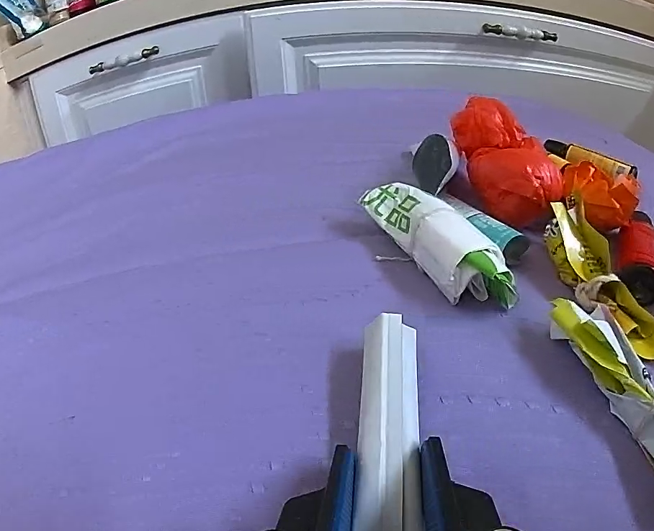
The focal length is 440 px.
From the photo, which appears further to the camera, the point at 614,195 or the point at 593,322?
the point at 614,195

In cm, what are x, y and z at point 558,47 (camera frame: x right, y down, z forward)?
(34.5, -36.8, 57.5)

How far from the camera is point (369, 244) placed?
0.702 ft

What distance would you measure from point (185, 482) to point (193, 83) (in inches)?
25.57

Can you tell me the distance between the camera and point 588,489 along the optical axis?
102 mm

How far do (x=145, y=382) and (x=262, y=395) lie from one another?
0.160 feet

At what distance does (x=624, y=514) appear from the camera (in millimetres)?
93

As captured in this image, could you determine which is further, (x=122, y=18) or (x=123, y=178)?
(x=122, y=18)

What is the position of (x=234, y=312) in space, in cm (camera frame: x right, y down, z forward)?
(-3.9, 1.9, 18.2)

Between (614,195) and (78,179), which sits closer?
(614,195)

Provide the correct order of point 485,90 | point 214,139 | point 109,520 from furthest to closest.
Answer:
point 485,90
point 214,139
point 109,520

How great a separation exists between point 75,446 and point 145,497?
0.130 ft

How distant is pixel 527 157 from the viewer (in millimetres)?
205

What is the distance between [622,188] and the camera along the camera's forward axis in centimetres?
18.1

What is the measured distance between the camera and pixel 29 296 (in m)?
0.214

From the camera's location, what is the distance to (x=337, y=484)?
0.092 metres

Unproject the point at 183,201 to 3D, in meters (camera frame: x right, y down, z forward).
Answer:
(-0.093, -0.044, 0.276)

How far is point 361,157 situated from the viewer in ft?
1.003

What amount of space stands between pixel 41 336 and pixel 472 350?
7.81 inches

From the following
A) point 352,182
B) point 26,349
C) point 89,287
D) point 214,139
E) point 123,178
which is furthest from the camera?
point 214,139

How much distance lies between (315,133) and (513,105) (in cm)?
22.1

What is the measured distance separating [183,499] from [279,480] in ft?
0.102

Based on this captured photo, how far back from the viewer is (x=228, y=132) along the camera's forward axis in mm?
377
